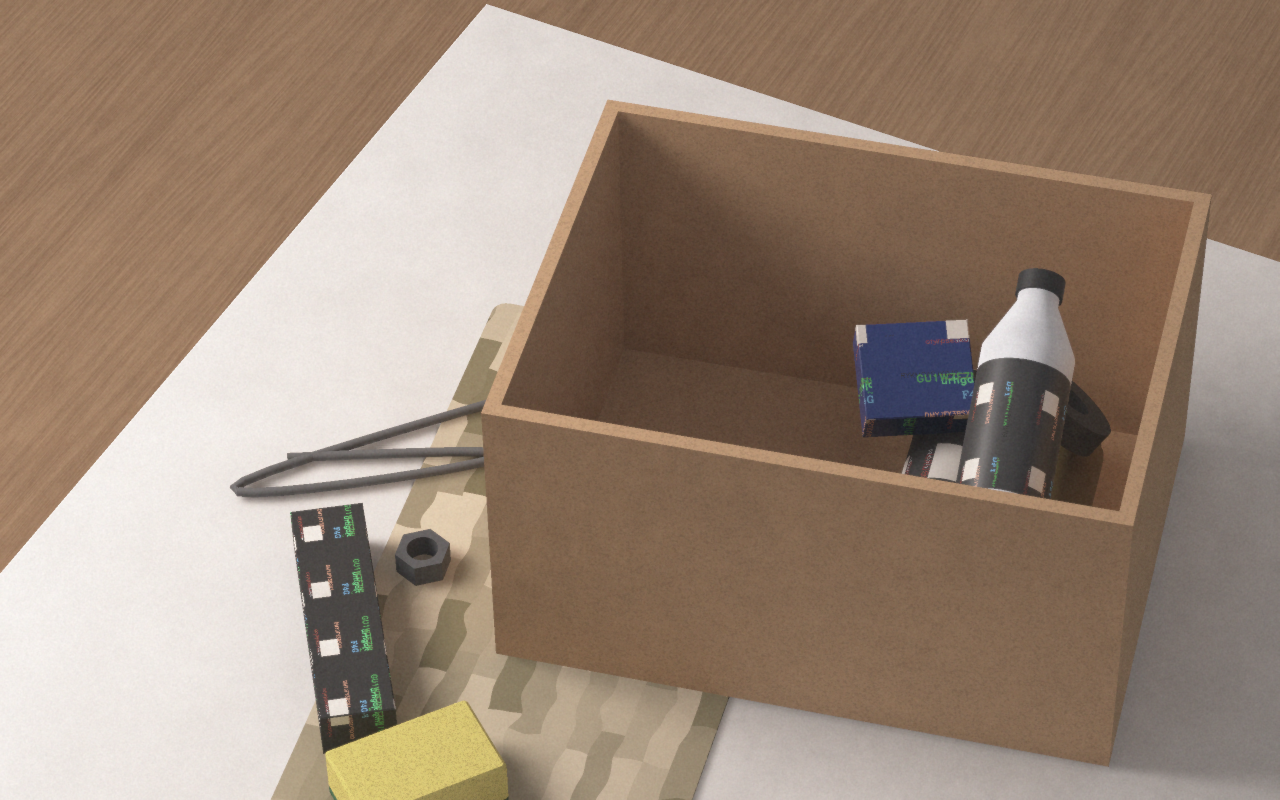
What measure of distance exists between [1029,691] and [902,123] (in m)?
1.730

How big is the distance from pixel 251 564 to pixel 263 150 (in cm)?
153.4

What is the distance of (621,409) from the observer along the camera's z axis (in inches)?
109.55

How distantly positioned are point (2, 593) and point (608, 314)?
44.5 centimetres

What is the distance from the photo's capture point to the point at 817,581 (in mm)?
2504

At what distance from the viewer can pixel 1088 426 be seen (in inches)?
100.99

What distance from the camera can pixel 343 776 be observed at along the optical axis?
8.235 ft

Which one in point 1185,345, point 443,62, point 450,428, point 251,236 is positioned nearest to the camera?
point 1185,345

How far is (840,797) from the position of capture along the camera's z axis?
2.544 meters

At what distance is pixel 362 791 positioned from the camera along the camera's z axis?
8.207ft

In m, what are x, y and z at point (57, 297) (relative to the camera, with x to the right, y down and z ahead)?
(-0.576, -0.101, 4.026)

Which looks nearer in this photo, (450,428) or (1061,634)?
(1061,634)

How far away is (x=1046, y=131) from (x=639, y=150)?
1549 millimetres

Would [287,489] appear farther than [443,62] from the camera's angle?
No

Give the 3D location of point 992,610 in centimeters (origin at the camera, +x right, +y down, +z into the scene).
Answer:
(21.5, 12.8, 248.2)

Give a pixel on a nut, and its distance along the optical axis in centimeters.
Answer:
[423, 547], 268.9 centimeters

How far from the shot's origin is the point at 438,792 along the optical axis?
250.1 cm

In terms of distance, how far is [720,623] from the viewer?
8.380 feet
